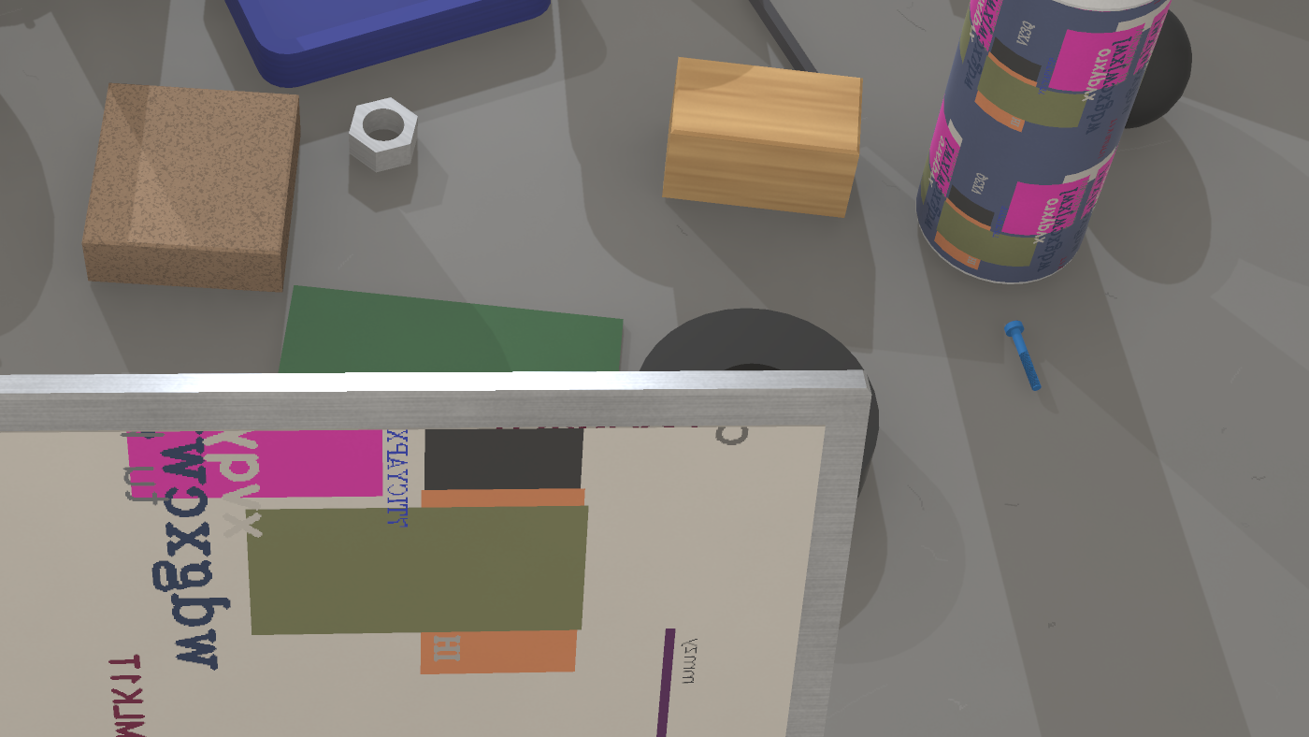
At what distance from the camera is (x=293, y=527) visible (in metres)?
0.55

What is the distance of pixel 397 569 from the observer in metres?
0.56

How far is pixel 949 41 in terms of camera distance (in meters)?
0.85

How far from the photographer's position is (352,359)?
75.8 cm

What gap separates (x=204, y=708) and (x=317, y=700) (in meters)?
0.03

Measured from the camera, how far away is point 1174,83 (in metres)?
0.81

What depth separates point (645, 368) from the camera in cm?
74.5

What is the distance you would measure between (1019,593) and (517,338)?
164 millimetres

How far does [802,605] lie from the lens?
1.883ft

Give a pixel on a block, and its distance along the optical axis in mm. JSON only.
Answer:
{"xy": [763, 137], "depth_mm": 777}

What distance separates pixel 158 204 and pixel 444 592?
24.3cm

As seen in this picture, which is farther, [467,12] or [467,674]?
[467,12]

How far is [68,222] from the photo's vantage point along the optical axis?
0.78m

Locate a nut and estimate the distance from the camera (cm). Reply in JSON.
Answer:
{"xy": [387, 120], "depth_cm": 80.5}

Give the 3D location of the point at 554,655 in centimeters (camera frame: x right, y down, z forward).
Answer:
(-2.2, 6.4, 57.6)

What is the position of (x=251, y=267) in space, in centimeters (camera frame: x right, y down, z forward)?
(-11.8, -3.0, 76.0)

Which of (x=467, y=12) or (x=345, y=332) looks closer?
(x=345, y=332)

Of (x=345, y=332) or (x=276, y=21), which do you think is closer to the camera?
(x=345, y=332)

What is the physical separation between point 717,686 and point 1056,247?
24.6 centimetres
